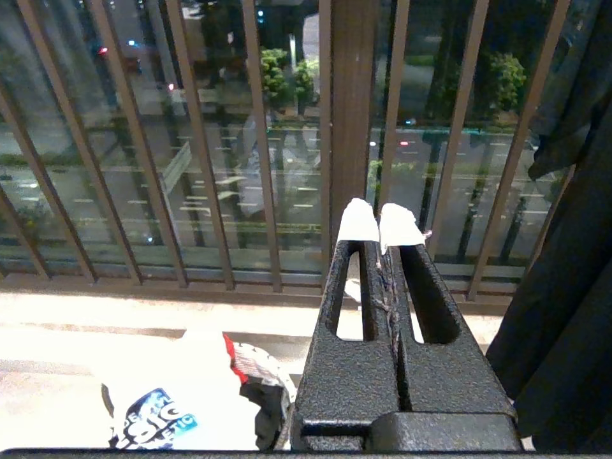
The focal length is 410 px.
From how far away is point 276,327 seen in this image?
1092 millimetres

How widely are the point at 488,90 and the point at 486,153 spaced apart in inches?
5.45

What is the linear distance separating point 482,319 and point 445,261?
0.624 ft

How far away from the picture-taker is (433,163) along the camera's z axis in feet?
2.797

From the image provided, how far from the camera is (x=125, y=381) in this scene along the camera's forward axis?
34.17 inches

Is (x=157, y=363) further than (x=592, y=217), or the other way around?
(x=157, y=363)

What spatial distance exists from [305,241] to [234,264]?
8.55 inches

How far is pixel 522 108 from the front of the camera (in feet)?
2.476

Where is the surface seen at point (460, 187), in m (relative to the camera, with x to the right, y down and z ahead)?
(0.339, -0.092, 0.885)

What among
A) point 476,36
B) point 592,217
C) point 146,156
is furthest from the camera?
point 146,156

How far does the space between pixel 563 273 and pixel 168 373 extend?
2.478ft

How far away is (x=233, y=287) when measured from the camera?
3.740ft

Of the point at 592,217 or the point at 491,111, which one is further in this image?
the point at 491,111

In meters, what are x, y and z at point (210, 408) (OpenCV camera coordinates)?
(-0.182, 0.344, 0.804)

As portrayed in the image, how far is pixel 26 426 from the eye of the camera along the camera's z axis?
1.226 meters

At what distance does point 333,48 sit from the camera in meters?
0.729

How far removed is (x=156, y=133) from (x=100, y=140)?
12.8cm

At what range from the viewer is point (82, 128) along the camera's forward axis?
2.931ft

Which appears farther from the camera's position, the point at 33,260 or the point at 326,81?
the point at 33,260

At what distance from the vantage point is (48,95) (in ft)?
2.808

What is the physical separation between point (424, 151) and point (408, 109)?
101 millimetres

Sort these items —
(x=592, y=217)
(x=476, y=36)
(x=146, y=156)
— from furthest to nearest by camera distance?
(x=146, y=156) → (x=476, y=36) → (x=592, y=217)

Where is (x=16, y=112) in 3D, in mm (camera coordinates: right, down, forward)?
(-588, -238, 887)
